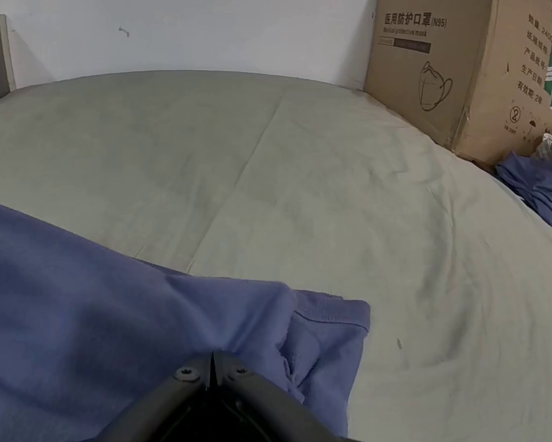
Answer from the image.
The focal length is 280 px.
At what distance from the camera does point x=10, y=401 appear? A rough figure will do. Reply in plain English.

About 7 cm from the camera.

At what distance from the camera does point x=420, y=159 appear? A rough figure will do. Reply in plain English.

About 41 cm from the camera.

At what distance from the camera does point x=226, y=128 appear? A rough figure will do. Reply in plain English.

About 38 cm from the camera.

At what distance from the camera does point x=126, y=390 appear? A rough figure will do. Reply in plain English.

About 9 cm from the camera.

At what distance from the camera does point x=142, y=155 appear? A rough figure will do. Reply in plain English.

About 28 cm from the camera.

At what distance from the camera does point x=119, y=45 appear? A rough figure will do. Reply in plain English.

About 82 cm from the camera.

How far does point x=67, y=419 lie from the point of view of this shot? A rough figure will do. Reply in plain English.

The camera is 7 cm from point x=67, y=419.

